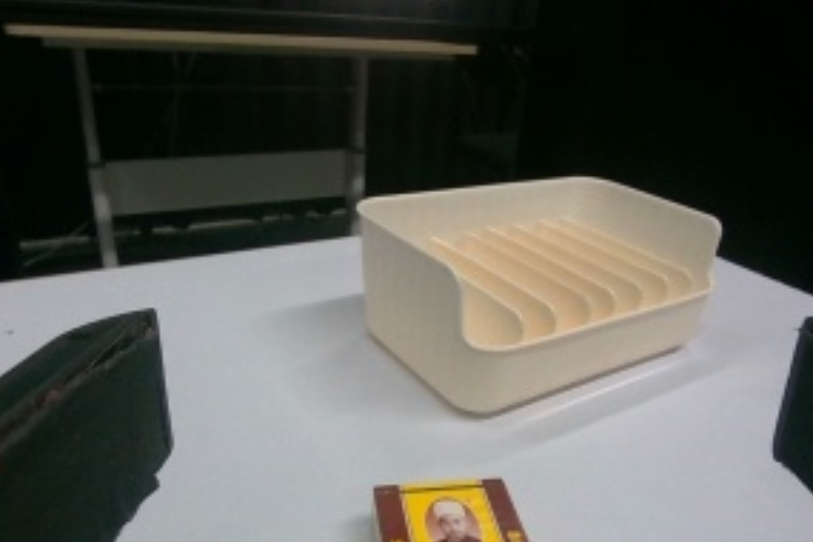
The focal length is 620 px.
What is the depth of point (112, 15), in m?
1.000
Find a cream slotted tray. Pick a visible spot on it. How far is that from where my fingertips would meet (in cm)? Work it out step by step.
Where the fingertips would meet: pixel (466, 355), depth ~ 11.4 cm
Cream slotted tray: pixel (537, 278), depth ~ 40.1 cm
Ahead = object depth - fingertip depth = 40.1 - 11.4 = 28.7 cm
Right of the fingertips ~ 7.0 cm
Down from the fingertips ~ -3.1 cm
Straight-line distance = sqrt(ahead**2 + right**2 + down**2) = sqrt(28.7**2 + 7.0**2 + (-3.1)**2) = 29.7 cm
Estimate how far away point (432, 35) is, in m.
1.324
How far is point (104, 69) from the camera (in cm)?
170.4
